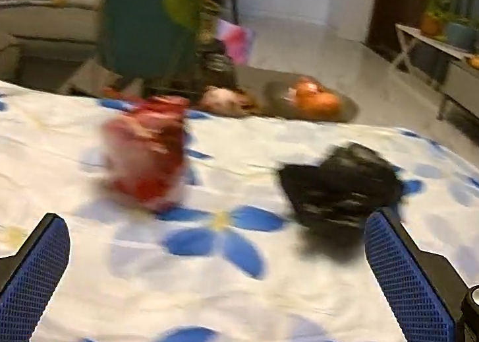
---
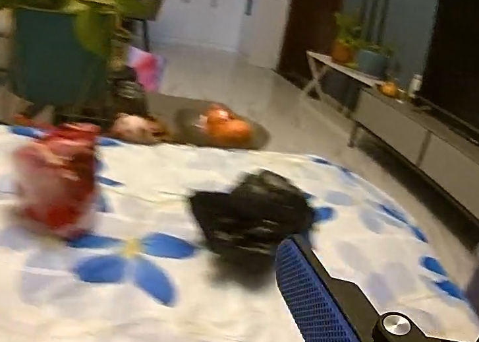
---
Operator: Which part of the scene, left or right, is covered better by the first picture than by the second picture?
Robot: left
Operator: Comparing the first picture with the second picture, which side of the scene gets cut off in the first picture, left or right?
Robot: right
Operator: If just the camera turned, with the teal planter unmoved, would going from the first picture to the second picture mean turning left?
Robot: no
